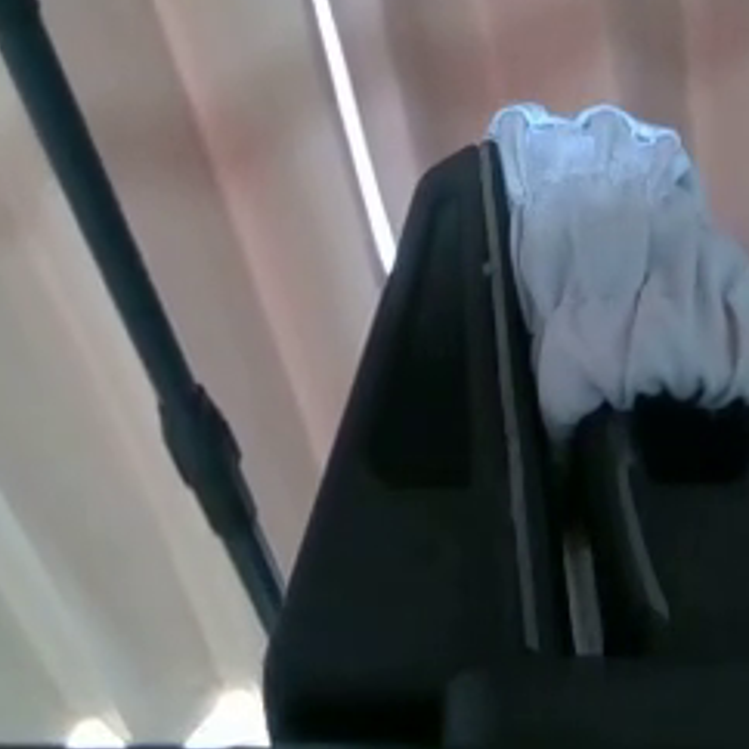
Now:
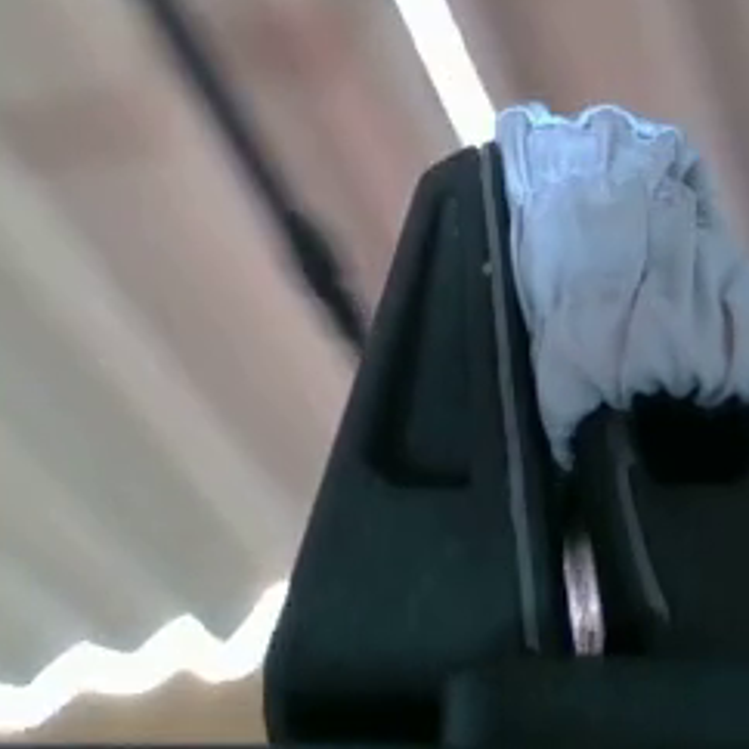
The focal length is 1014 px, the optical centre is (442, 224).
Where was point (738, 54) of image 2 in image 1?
hidden
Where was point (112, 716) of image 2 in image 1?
out of view
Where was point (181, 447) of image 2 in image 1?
[3, 570]
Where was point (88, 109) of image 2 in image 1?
out of view
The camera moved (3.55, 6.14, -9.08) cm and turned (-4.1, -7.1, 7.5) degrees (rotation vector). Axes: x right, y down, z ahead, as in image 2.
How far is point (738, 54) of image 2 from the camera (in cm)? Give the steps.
Match in image 1: hidden, so can't triangulate
Depth by eye ~ 90.6 cm
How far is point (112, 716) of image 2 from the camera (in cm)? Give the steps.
Match in image 1: out of view, so can't triangulate
Depth by eye ~ 139.8 cm
